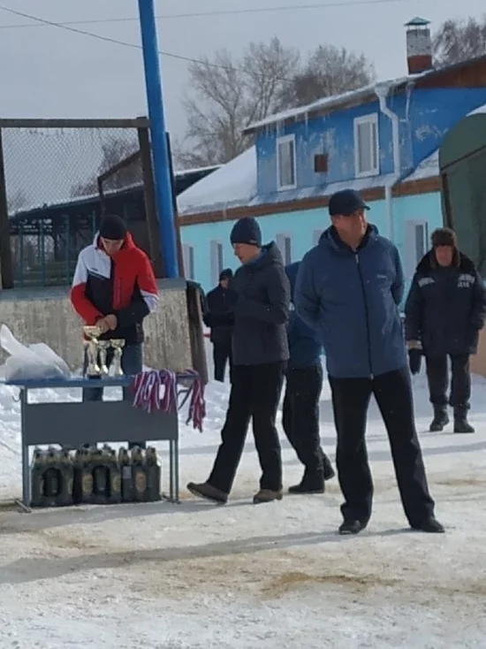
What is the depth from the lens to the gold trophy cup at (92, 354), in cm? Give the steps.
Opposite edges: (91, 325), (91, 376)
True size across the line of sight ≈ 30.9 cm
Size in pixels = 376 - 325 = 51 px
Focal length ≈ 1440 px
Distance = focal length · true size / size in pixels = 1440 · 30.9 / 51 = 872.5 cm
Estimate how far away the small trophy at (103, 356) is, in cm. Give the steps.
Opposite edges: (103, 340), (103, 376)
True size across the line of sight ≈ 21.7 cm
Size in pixels = 376 - 340 = 36 px
Distance = focal length · true size / size in pixels = 1440 · 21.7 / 36 = 868.0 cm
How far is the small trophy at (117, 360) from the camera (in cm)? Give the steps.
Opposite edges: (117, 339), (115, 376)
True size across the line of sight ≈ 22.2 cm
Size in pixels = √((117 - 115)² + (376 - 339)²) = 37 px
Distance = focal length · true size / size in pixels = 1440 · 22.2 / 37 = 864.0 cm
